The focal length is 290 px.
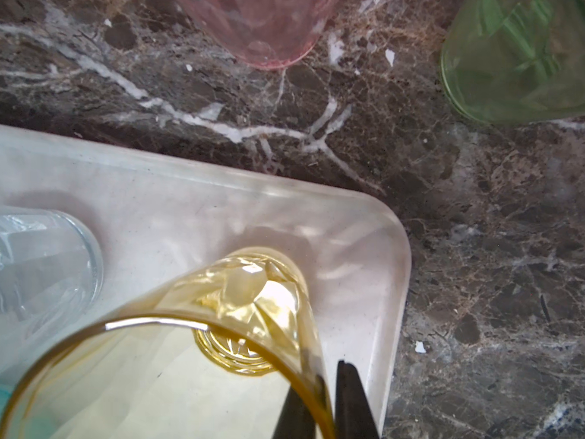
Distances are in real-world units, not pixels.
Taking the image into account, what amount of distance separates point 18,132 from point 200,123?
3.36 inches

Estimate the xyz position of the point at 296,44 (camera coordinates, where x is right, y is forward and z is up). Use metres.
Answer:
(0.003, 0.137, 0.077)

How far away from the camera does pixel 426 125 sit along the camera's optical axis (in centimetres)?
15.7

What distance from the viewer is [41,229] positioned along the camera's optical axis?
0.169 metres

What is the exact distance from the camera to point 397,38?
155mm

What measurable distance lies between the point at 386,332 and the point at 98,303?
159mm

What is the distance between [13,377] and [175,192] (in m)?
0.131

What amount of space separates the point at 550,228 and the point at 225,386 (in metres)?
0.206

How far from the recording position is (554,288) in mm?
160

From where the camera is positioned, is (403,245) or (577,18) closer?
(577,18)

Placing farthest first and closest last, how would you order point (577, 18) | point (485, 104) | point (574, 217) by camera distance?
point (574, 217)
point (485, 104)
point (577, 18)

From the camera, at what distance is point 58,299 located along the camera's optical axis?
0.563ft

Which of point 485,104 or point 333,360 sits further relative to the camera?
point 333,360

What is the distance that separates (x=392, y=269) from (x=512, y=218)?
0.078 metres

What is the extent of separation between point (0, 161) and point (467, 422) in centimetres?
29.5

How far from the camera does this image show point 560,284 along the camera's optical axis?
16.0cm

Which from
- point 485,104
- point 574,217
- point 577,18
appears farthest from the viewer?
point 574,217

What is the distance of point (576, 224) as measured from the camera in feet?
0.514

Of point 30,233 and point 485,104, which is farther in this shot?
point 30,233

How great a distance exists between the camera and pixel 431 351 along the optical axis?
0.167 m

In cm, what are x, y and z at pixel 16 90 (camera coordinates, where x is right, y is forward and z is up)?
(-14.3, 16.8, 6.4)

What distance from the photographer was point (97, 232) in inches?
6.61

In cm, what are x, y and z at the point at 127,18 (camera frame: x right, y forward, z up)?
(-8.6, 16.2, 9.9)
